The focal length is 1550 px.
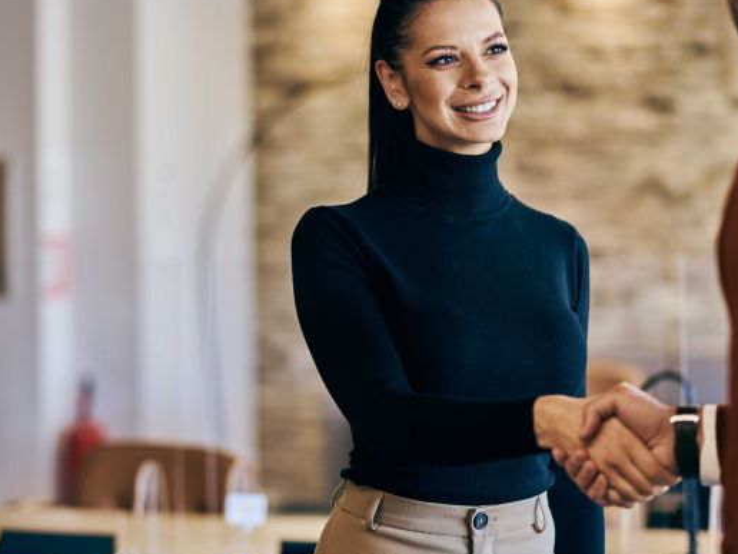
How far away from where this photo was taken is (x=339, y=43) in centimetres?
757

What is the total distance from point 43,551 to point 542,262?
1.81m

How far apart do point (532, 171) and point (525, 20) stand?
0.70 meters

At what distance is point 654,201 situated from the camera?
711 cm

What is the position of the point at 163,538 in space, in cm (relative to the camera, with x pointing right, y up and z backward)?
(-47, -59, -353)

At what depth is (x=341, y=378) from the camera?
5.79ft

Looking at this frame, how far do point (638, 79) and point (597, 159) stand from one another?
414 millimetres

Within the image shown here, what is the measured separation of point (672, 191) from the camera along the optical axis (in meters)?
7.09

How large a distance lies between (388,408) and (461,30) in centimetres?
51

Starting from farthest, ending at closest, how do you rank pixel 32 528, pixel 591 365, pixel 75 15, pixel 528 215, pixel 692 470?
1. pixel 75 15
2. pixel 591 365
3. pixel 32 528
4. pixel 528 215
5. pixel 692 470

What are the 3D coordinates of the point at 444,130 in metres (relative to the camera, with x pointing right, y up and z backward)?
(0.09, 0.18, -1.91)

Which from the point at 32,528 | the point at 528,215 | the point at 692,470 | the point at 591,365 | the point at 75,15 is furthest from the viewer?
the point at 75,15

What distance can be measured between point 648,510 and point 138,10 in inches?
149

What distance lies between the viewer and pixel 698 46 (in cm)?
705

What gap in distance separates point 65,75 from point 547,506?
548 cm

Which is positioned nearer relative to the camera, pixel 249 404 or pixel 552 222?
pixel 552 222

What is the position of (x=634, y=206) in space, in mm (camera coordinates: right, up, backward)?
(1230, 325, -7136)

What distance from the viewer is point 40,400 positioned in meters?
6.88

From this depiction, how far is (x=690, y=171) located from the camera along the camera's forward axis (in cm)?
708

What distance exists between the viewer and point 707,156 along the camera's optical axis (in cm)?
705

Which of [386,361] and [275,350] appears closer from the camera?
[386,361]

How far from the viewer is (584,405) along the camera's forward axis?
5.34 feet

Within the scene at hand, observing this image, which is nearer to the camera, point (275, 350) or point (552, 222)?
point (552, 222)
